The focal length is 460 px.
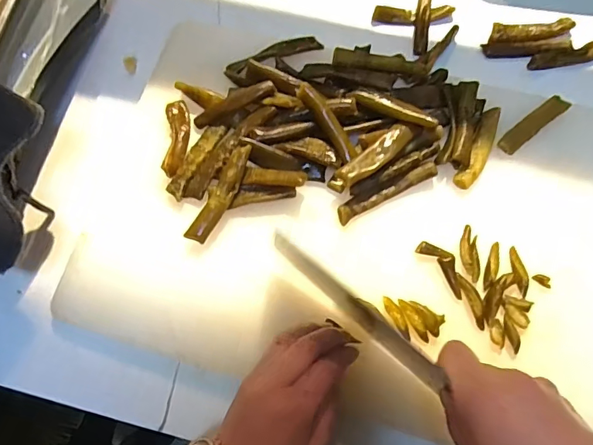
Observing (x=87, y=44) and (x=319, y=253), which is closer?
(x=319, y=253)

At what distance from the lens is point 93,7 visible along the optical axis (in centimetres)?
48.4

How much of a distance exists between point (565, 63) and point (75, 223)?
0.508 metres

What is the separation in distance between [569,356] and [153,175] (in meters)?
0.389

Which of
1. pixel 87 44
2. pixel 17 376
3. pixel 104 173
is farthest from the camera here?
pixel 87 44

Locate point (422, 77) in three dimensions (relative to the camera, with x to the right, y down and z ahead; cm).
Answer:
(12.2, -14.0, 44.7)

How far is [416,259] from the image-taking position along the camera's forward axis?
1.302ft

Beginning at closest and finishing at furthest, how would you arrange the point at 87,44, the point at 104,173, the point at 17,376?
the point at 17,376 → the point at 104,173 → the point at 87,44

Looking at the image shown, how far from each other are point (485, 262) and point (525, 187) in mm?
86

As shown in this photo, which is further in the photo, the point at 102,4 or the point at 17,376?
the point at 102,4

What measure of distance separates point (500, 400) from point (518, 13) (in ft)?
1.373

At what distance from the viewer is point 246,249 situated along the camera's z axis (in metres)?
0.400

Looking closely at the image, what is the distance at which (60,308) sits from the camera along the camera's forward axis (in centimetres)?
40.6

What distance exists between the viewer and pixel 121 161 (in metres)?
0.444

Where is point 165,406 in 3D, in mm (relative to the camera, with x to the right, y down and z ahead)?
(-110, 155, 390)

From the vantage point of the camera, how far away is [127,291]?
0.399 metres

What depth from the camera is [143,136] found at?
450 mm

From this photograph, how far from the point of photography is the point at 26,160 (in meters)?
0.454

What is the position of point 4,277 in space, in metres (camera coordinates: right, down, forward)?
(-0.264, 0.050, 0.419)

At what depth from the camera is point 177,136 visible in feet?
1.428

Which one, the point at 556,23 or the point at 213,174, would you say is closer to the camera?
the point at 213,174

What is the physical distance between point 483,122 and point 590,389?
0.240 meters

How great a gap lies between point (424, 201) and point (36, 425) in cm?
53.4
